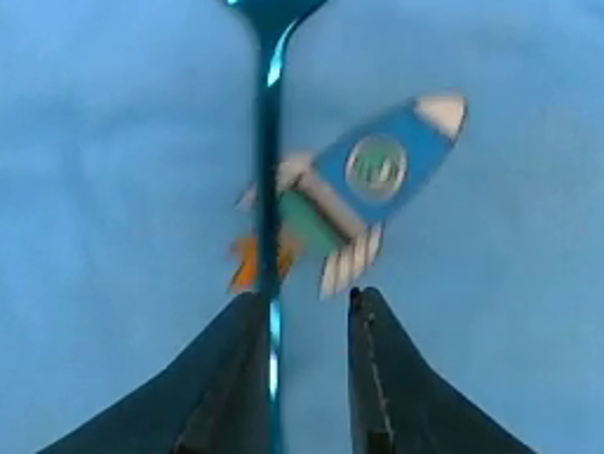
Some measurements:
Give the depth of pixel (x=130, y=386) relative to the camera. Report lengths in centimetres. Return JSON.

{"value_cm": 20.3}

Give the depth of pixel (x=591, y=215) relative to the camera. Report lengths in centimetres. Return JSON.

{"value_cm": 17.0}

Give the depth of pixel (x=294, y=184) relative to the camera. Report lengths in centimetres. Return JSON.

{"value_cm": 18.2}

Give the depth of pixel (x=428, y=212) relative to the camera. Report lengths in centimetres. Return JSON.

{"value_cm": 17.8}

Give the depth of pixel (x=464, y=386) relative to the camera. Report lengths in centimetres. Return JSON.

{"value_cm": 18.6}

